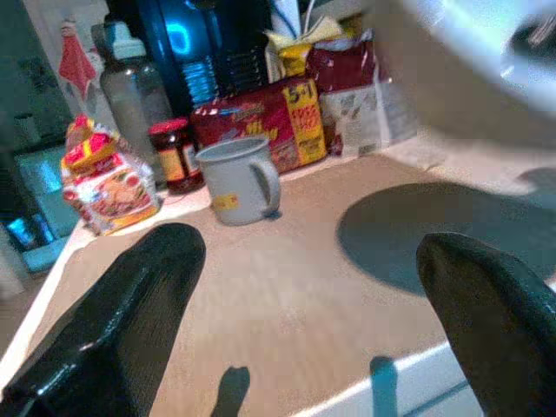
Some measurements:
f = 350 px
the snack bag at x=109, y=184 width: 95 millimeters
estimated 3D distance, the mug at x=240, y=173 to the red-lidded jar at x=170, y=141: 200 millimeters
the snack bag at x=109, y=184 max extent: 135 millimeters
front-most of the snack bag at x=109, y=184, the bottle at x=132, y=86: the snack bag
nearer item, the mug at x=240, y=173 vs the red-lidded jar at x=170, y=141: the mug
